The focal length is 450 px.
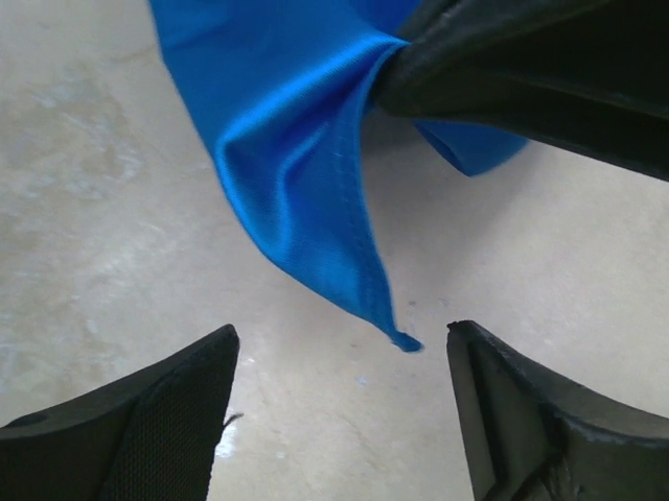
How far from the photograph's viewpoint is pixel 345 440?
270 millimetres

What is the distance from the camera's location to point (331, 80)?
110 millimetres

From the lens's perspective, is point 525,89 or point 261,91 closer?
point 525,89

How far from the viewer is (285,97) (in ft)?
0.381

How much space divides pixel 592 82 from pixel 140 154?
25.9 centimetres

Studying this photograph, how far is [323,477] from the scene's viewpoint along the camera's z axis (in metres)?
0.269

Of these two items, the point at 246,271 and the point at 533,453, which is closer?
the point at 533,453

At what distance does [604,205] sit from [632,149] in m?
0.219

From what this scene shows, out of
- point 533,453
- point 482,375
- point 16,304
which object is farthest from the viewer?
point 16,304

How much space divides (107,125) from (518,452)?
282mm

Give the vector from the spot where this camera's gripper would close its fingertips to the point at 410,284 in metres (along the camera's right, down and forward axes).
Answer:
(0.042, -0.005, 0.127)

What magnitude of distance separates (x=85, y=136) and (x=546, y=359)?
31.4cm

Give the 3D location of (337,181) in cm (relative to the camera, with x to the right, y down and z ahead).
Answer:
(0.1, -1.8, 12.1)

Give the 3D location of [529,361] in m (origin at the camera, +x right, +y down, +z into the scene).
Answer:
(0.049, 0.028, 0.108)

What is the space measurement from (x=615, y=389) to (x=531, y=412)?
244 millimetres

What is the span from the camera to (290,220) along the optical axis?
5.33 inches

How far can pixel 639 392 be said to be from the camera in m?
0.273

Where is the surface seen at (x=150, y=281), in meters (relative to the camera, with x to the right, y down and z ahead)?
(-0.108, 0.018, 0.275)

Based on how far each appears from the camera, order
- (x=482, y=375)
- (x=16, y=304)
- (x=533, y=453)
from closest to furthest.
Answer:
(x=533, y=453) → (x=482, y=375) → (x=16, y=304)

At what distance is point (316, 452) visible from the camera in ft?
0.885

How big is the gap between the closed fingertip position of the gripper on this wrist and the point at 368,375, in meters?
0.135

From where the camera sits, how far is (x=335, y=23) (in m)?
0.113

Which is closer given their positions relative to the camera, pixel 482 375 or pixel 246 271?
pixel 482 375

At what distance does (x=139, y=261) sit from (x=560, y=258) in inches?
10.25

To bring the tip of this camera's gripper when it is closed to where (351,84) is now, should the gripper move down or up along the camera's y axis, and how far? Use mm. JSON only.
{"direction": "up", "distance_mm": 68}

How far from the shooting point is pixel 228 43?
0.156 metres

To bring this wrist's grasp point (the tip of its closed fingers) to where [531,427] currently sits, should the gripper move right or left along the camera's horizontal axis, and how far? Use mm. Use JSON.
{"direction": "right", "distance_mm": 33}
